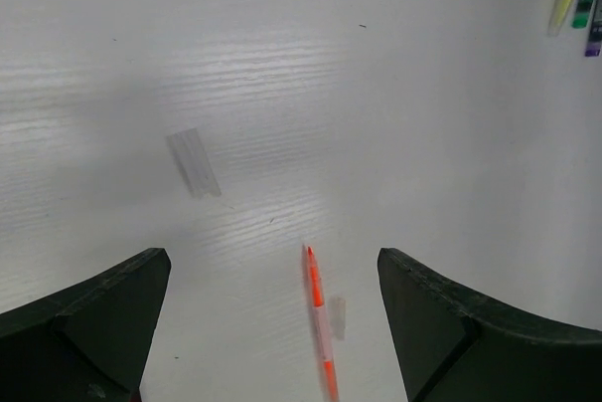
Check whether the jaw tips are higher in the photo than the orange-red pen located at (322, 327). Yes.
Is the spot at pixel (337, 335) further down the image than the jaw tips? Yes.
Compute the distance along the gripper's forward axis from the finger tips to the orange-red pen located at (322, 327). 0.035 meters.
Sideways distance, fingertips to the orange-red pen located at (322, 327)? Right by 0.032 meters.
